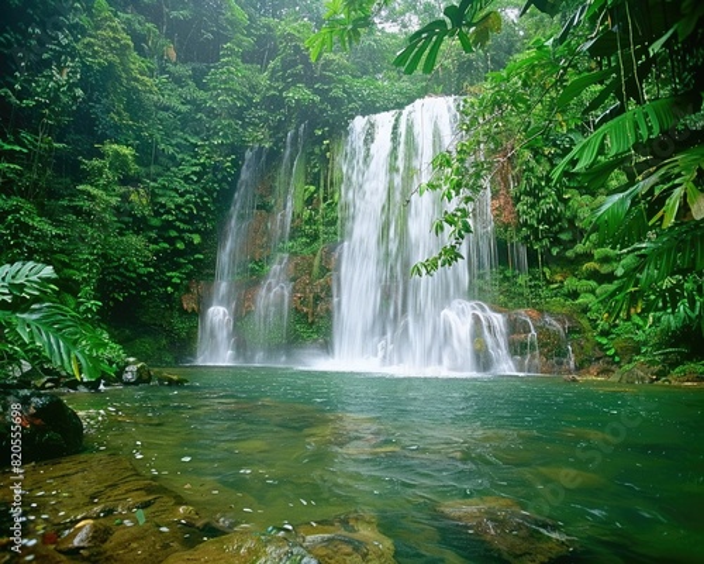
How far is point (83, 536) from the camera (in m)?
1.887
